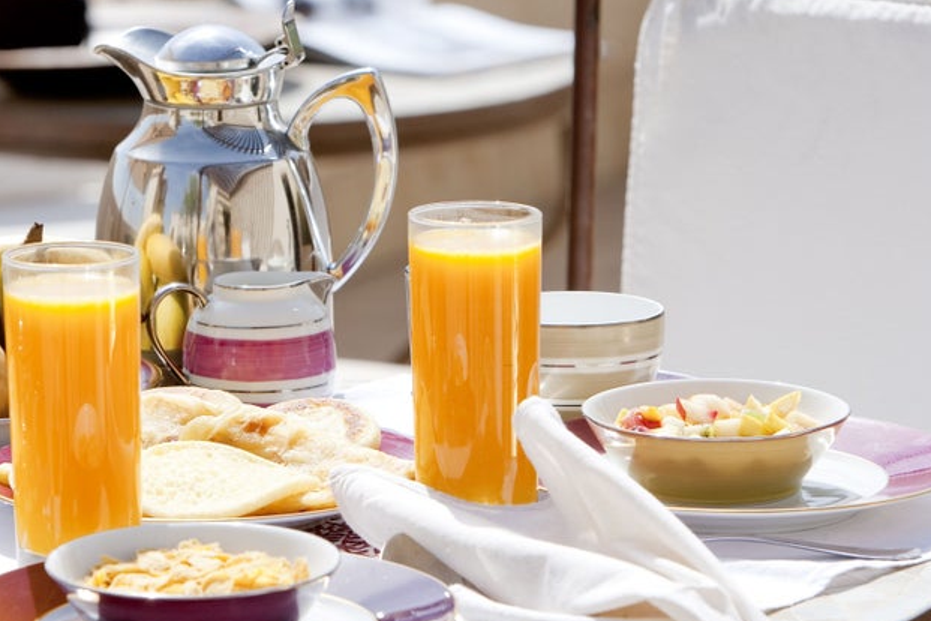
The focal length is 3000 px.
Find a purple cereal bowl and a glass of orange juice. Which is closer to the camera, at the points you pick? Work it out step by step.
Purple cereal bowl: at (194, 614), depth ≈ 129.6 cm
Glass of orange juice: at (74, 389), depth ≈ 144.0 cm
Comparison: 129.6 < 144.0
Answer: purple cereal bowl
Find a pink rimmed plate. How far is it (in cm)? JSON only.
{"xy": [843, 480], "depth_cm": 154.2}
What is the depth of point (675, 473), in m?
1.508
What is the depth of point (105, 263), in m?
1.446
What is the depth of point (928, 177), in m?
1.998
